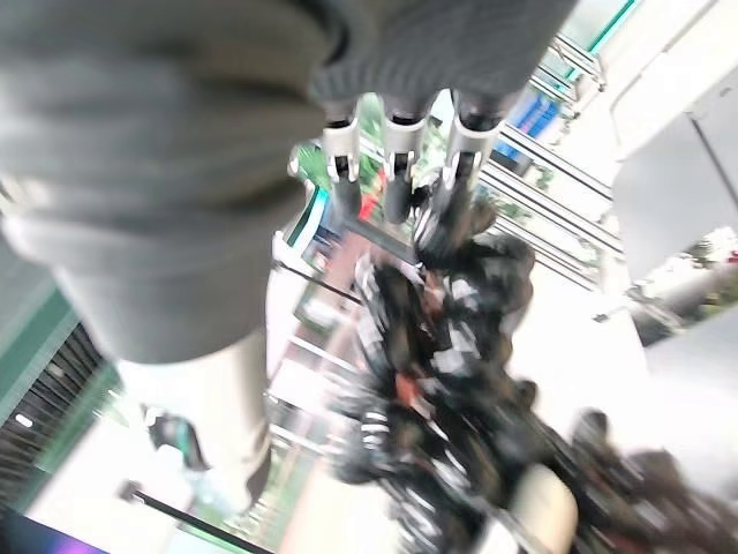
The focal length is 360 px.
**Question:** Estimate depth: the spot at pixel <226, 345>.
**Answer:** 8.7 centimeters

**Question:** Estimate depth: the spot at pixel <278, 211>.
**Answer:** 6.5 centimeters

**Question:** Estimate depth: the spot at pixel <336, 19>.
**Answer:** 5.5 centimeters

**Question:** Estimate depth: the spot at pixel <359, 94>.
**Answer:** 7.5 centimeters

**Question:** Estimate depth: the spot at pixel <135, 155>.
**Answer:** 5.0 centimeters

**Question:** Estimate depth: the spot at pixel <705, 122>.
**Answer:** 67.0 centimeters

